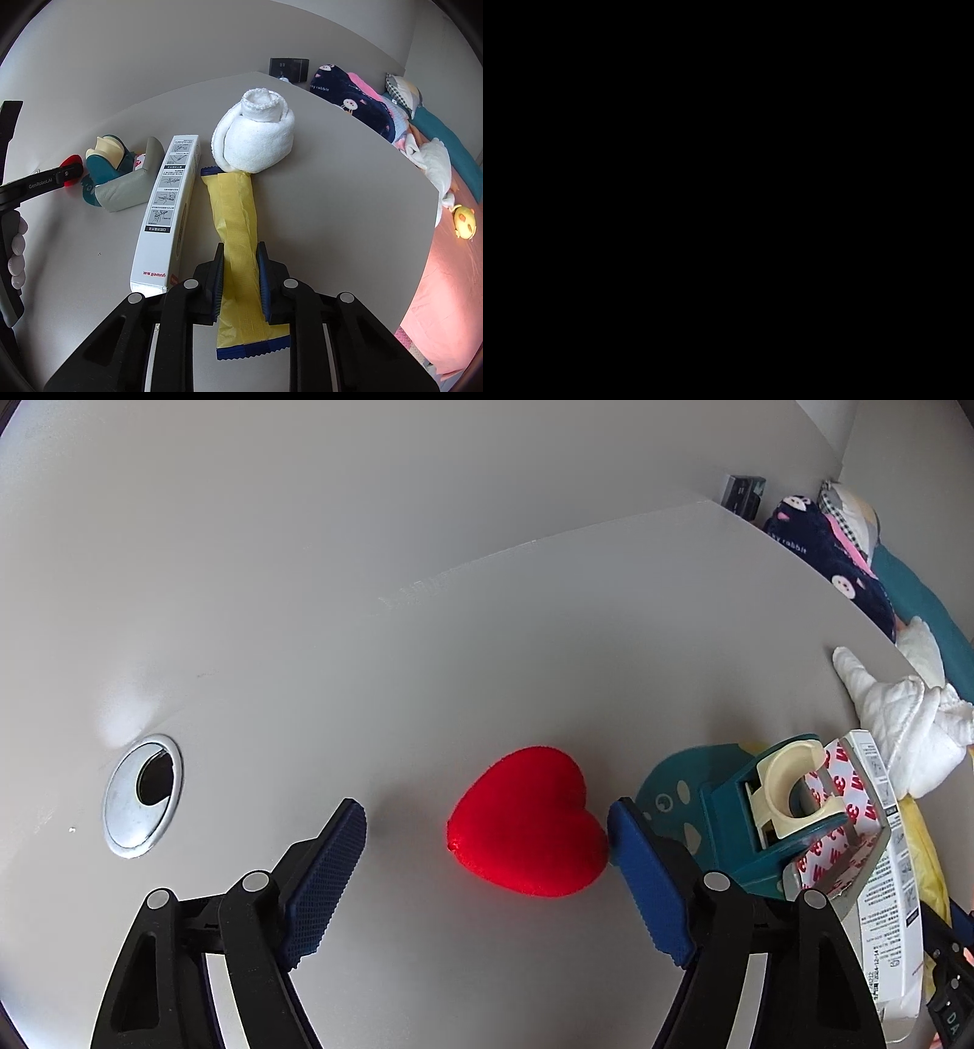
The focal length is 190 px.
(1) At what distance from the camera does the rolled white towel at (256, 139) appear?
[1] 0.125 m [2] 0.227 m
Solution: 1
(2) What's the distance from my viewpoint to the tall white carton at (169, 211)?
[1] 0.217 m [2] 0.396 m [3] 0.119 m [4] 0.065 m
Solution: 3
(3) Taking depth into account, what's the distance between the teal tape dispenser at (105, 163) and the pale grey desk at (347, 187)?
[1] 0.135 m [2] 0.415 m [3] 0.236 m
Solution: 3
